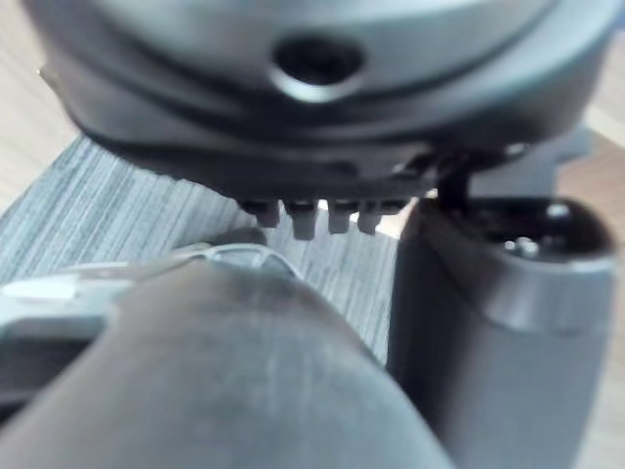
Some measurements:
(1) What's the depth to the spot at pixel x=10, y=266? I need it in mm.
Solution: Maybe 506 millimetres.
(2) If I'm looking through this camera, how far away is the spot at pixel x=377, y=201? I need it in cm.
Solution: Roughly 7.7 centimetres from the viewpoint.
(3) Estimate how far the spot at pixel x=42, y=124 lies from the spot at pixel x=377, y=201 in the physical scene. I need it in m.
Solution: Roughly 0.614 metres.
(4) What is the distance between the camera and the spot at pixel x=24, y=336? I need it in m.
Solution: Somewhere near 0.076 metres.
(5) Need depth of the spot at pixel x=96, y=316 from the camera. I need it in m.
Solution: 0.066 metres, roughly.
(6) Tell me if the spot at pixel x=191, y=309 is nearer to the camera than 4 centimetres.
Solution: no
